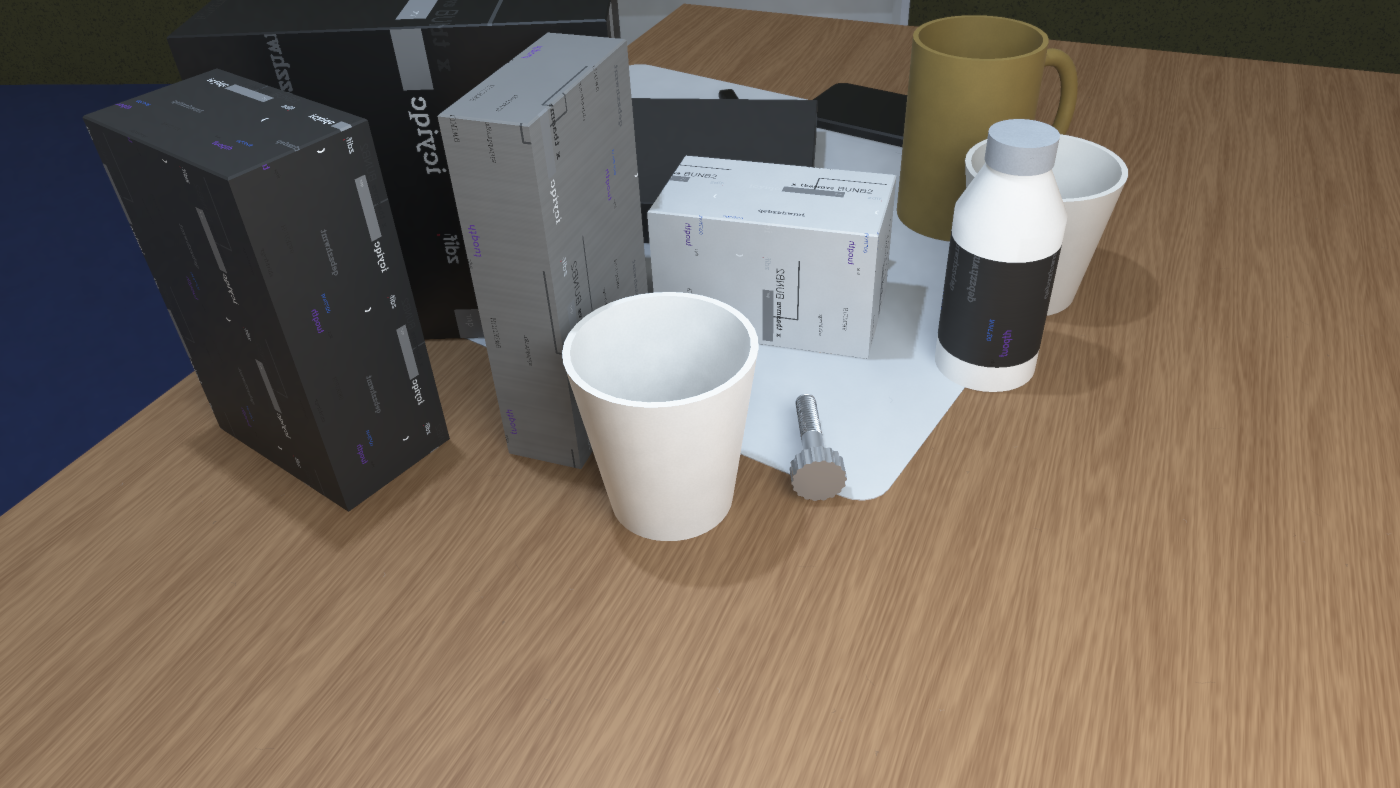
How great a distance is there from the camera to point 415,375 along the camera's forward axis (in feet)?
1.469

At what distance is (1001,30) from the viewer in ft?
1.940

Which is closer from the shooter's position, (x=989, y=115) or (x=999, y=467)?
(x=999, y=467)

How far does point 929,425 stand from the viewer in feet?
1.559

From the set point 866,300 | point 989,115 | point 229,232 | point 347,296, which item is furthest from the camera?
point 989,115

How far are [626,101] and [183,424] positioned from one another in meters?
0.275

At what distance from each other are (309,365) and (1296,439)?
17.15 inches

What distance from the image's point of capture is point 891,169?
68.6 cm

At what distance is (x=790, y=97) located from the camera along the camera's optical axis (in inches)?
31.15

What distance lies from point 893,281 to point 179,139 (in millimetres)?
368

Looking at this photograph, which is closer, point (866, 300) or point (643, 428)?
point (643, 428)

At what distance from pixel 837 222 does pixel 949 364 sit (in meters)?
0.091

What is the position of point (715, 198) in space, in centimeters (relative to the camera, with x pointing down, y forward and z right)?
(-9.9, 50.7, 0.8)

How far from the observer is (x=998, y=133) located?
0.436 meters

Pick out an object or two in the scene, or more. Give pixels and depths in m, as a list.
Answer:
- cup (670, 442): 0.378 m
- bottle (1002, 261): 0.448 m

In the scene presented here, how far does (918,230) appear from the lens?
2.020 feet

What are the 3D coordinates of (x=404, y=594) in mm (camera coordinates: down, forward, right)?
(82, 407, -120)

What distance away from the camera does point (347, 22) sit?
44.9 cm
